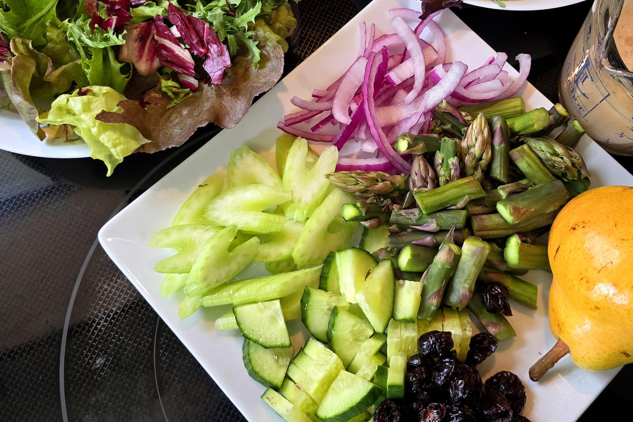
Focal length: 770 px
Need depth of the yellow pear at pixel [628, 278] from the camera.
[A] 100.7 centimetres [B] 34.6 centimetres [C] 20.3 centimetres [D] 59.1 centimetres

[B] 34.6 centimetres

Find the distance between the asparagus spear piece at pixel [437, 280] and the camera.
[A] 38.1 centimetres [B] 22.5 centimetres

[A] 38.1 centimetres

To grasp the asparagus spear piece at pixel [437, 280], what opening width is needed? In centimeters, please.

1.3 centimetres

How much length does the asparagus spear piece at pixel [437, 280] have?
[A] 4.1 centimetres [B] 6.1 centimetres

[A] 4.1 centimetres

